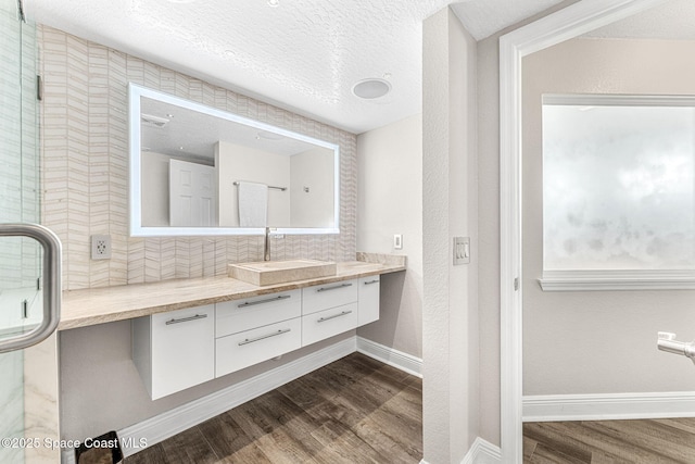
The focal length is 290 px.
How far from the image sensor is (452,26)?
125cm

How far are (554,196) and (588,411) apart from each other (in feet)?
4.26

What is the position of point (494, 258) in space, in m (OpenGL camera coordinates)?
(0.71, -0.13, -1.39)

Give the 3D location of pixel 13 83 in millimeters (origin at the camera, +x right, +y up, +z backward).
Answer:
(-1059, 472, -919)

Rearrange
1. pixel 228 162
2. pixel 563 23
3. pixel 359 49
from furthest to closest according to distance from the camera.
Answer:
pixel 228 162 → pixel 359 49 → pixel 563 23

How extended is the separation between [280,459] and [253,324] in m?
0.68

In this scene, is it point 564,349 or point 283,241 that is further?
point 283,241

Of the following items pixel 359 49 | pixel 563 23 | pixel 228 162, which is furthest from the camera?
pixel 228 162

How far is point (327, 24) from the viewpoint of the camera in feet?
4.38

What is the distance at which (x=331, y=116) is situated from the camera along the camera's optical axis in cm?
234

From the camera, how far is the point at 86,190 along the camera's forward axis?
55.7 inches

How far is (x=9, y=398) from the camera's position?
0.82 m

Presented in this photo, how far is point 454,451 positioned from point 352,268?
1.26 meters

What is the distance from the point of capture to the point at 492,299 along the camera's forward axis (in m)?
1.40

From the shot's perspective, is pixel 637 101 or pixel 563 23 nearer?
pixel 563 23

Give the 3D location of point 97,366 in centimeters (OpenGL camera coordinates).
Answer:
(-123, -66, -142)

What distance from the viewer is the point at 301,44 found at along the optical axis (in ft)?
4.80

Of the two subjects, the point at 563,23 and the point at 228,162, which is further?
the point at 228,162

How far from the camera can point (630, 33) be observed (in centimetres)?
158

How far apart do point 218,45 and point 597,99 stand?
2157mm

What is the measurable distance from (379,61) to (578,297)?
5.92 feet

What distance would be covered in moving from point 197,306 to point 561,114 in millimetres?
2332

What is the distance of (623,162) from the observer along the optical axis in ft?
5.67
